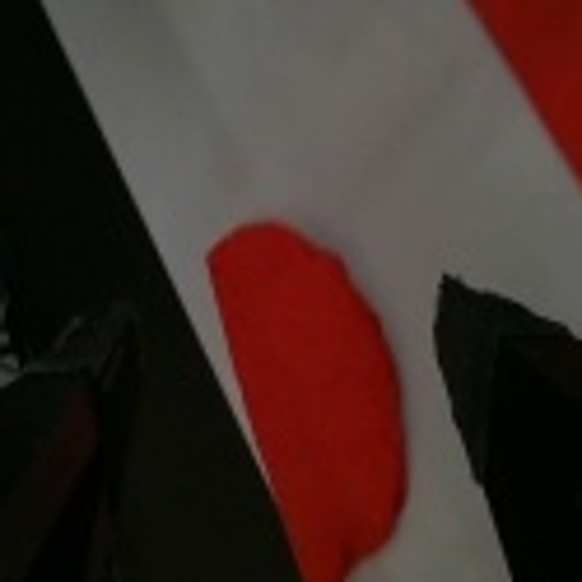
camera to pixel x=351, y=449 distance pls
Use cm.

26cm.

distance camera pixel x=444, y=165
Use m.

0.23m.

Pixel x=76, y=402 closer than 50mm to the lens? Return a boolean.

False

